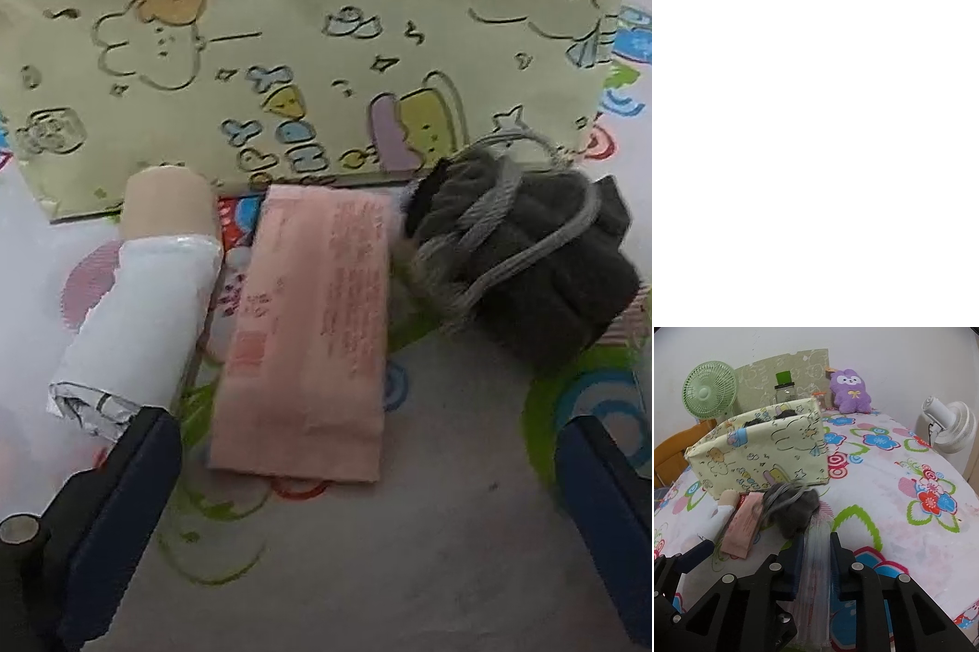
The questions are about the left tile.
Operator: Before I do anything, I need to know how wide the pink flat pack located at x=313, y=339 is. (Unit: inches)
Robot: It's about 1.5in across.
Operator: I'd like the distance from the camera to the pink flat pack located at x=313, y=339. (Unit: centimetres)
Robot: Roughly 13.6cm.
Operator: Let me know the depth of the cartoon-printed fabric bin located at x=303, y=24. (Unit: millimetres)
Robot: It's roughly 143mm from the lens.
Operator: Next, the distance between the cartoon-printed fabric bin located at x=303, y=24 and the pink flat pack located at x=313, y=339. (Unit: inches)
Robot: The distance is about 3.3in.
